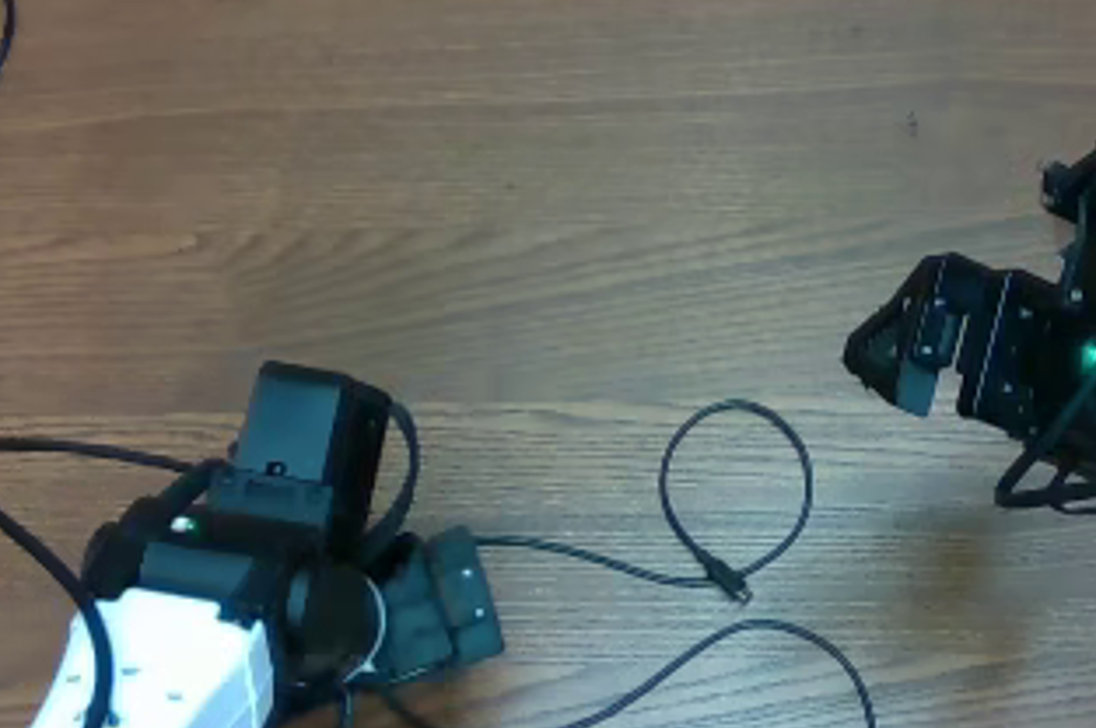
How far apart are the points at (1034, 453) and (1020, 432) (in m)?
0.035
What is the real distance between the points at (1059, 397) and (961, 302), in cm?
5.8
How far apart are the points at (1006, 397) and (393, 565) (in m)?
0.295
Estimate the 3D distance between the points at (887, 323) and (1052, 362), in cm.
8.6
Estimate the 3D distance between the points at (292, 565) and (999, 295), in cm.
29.9
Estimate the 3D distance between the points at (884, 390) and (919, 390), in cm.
2.0
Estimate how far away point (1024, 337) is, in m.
0.656
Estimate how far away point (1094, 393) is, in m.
0.626
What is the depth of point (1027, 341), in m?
0.657
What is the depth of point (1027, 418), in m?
0.657
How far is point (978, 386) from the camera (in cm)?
64.7
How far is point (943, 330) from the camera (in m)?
0.663
